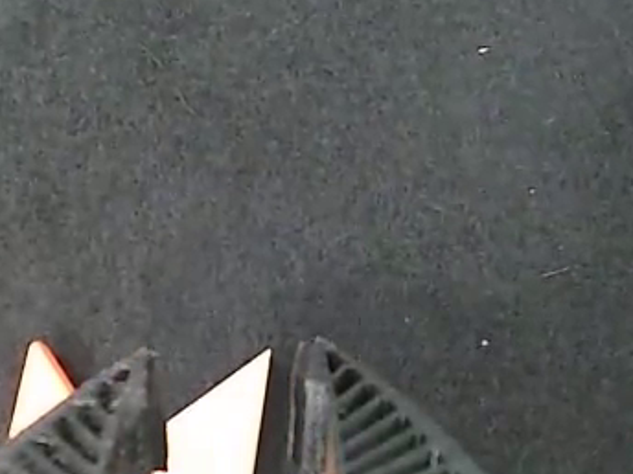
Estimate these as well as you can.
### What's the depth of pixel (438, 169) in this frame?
17.0 cm

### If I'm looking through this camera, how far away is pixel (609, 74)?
17.7 cm

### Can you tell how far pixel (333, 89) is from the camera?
17.3 cm

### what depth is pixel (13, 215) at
16.2 cm

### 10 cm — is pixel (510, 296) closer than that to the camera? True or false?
False

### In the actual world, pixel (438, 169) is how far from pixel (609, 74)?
4.0 cm

